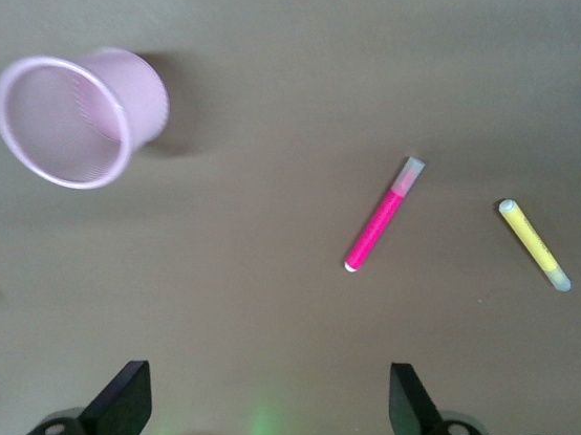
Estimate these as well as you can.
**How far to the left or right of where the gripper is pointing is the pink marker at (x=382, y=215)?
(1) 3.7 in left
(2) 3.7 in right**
(2)

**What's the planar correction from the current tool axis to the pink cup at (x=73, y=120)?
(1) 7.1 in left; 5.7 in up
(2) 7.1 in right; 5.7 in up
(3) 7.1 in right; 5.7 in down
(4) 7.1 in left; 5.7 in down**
(1)

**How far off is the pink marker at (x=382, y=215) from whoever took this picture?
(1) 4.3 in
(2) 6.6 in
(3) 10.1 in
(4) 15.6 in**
(4)

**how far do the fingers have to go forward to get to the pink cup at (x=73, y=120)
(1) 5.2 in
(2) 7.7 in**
(2)

